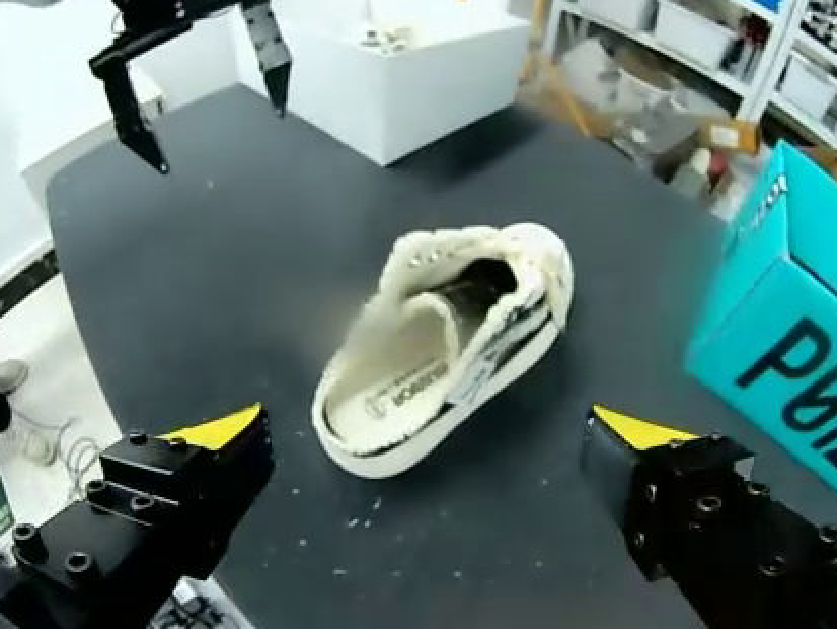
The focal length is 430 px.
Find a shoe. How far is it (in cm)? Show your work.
Location: (446, 343)
Opposite edges: (381, 271), (489, 400)
Apparent size = sqrt((489 - 381)^2 + (400 - 271)^2) = 168 px
Real size ≈ 11.5 cm
Distance = focal length * real size / apparent size = 430 * 11.5 / 168 = 29.4 cm
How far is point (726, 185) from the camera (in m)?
1.573
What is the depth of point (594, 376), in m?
0.334
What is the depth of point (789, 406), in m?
0.267
